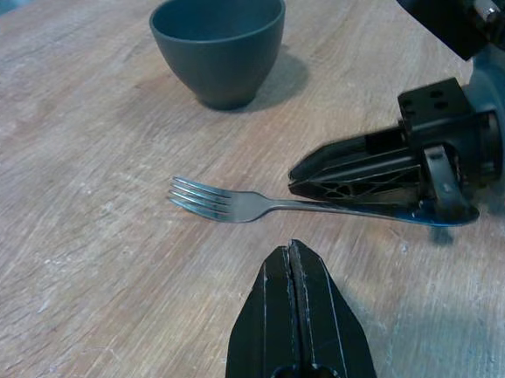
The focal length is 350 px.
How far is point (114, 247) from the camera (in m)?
0.199
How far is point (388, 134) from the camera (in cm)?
18.7
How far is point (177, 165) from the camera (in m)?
0.239
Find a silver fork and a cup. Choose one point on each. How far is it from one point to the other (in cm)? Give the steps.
Silver fork: pixel (224, 205), depth ≈ 21.3 cm
Cup: pixel (218, 44), depth ≈ 21.6 cm
Offset across the image ≈ 10.0 cm
Depth offset = 21.6 − 21.3 = 0.3 cm
Straight-line distance = √(offset across the image² + depth offset²) = √(10.0² + 0.3²) = 10.0 cm
